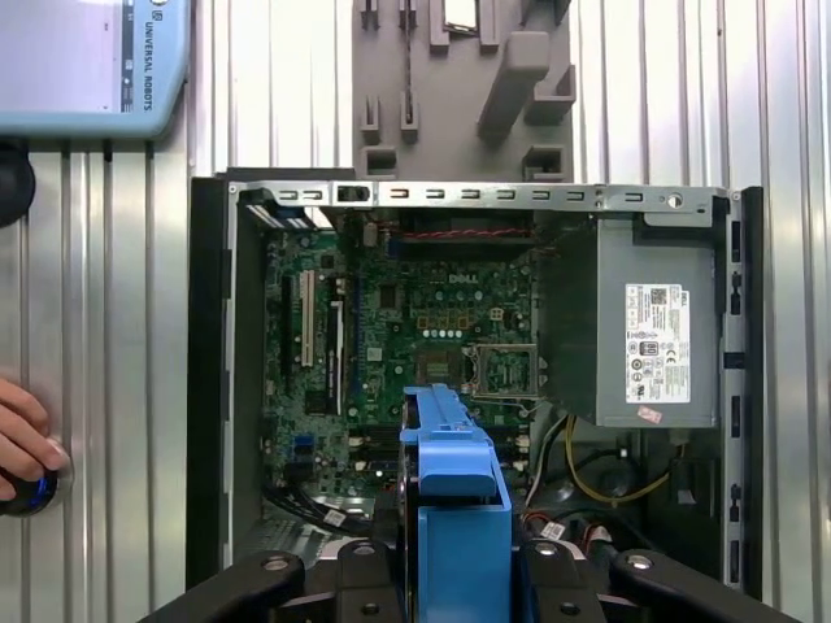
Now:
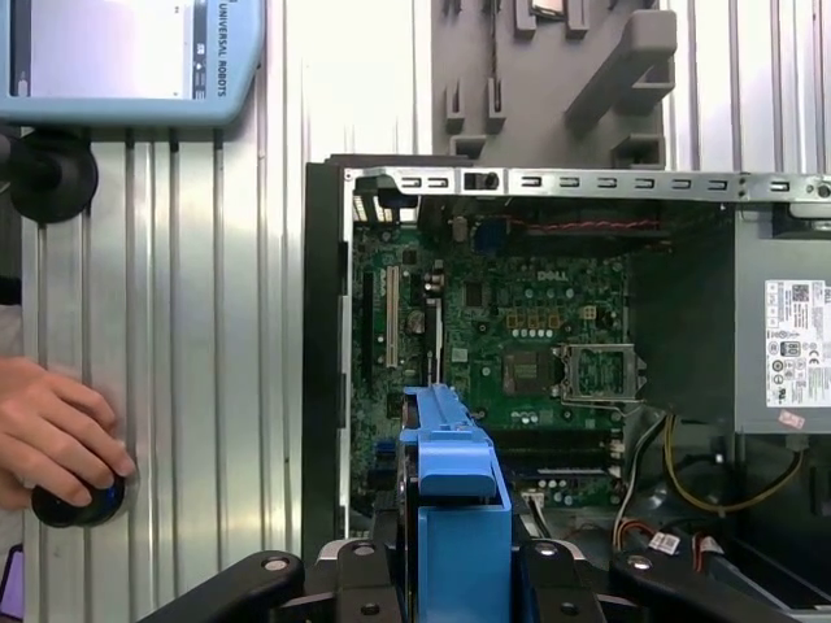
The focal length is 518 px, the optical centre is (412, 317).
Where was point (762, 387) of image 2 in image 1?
[622, 384]
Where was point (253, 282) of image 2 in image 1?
[183, 285]
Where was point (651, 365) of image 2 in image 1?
[552, 364]
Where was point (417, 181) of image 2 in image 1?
[293, 193]
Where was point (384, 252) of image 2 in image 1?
[304, 257]
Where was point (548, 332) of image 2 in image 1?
[457, 333]
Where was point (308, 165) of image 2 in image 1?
[193, 179]
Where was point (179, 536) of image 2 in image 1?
[112, 523]
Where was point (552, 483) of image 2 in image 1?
hidden
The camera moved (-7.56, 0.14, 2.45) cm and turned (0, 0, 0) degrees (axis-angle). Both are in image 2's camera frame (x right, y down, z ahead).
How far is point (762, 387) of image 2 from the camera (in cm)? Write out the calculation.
Match in image 1: (622, 384)
Lens distortion: small
Corrected for the turn = (622, 384) rotated by (0, 0, 0) degrees = (622, 384)
Disparity in x = 622 − 762 = -140 px
Pixels from centre = 622 − 412 = 210 px
Depth = (focal length × move right − pixels from centre × move ahead) / disparity = (518 × (-7.56) − 210 × 2.45) / (-140) = (-3916.08 − 514.5) / (-140) = -4430.58 / (-140) = 31.6 cm
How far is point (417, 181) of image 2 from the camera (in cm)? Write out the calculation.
Match in image 1: (293, 193)
Lens distortion: small
Corrected for the turn = (293, 193) rotated by (0, 0, 0) degrees = (293, 193)
Disparity in x = 293 − 417 = -124 px
Pixels from centre = 293 − 412 = -119 px
Depth = (focal length × move right − pixels from centre × move ahead) / disparity = (518 × (-7.56) − (-119) × 2.45) / (-124) = (-3916.08 − (-291.55)) / (-124) = -3624.53 / (-124) = 29.2 cm
